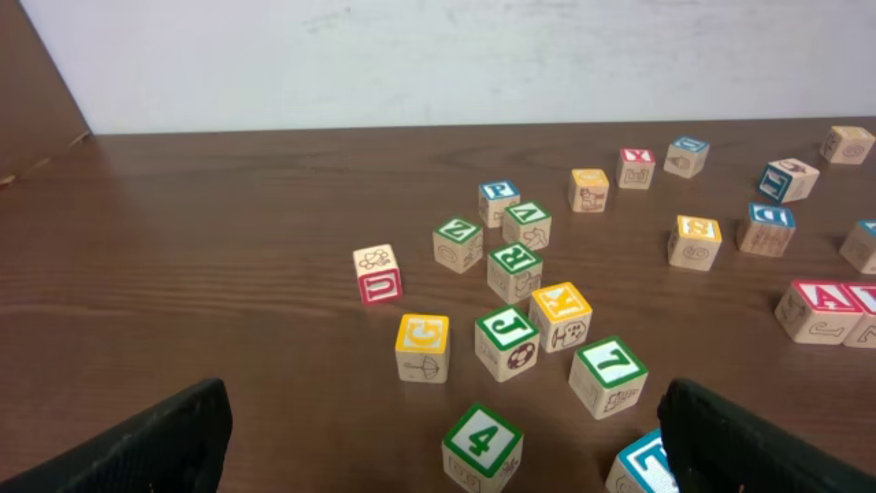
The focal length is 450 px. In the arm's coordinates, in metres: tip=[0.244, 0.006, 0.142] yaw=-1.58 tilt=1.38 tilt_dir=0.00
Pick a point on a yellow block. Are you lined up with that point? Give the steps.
Yellow block: pixel (424, 329)
Spot straight below the gripper: below the picture
Offset right in the picture ≈ -0.013 m
Offset up in the picture ≈ 0.134 m
Picture right, in the arm's axes = (cos(yaw), sin(yaw)) = (cos(-1.58), sin(-1.58)) = (-0.009, -1.000)
Picture up, in the arm's axes = (-sin(yaw), cos(yaw)) = (1.000, -0.009)
Move = offset right * picture right + offset up * picture up = -0.013 * (-0.009, -1.000) + 0.134 * (1.000, -0.009) = (0.134, 0.012) m
New position = tip + move = (0.244, 0.006) + (0.134, 0.012) = (0.378, 0.018) m
Distance to move = sqrt(0.134^2 + 0.012^2) = 0.135 m
Lined up (within 0.02 m)? 0.135 >= 0.02, so no
